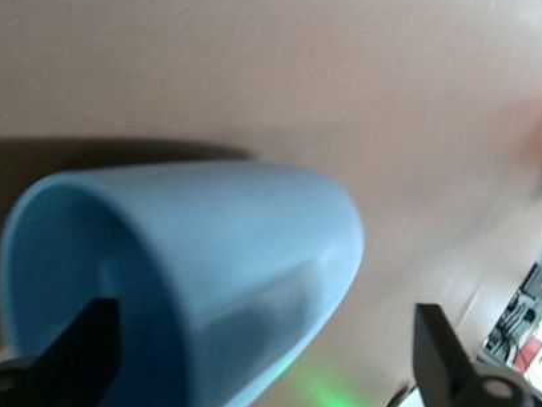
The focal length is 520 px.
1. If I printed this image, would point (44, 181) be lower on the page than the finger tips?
No.
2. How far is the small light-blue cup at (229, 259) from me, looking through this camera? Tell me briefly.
Roughly 12.7cm from the viewpoint.
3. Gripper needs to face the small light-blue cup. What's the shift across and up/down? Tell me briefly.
Just 0.7cm left and 3.6cm up.
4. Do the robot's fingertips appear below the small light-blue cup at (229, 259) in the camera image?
Yes.
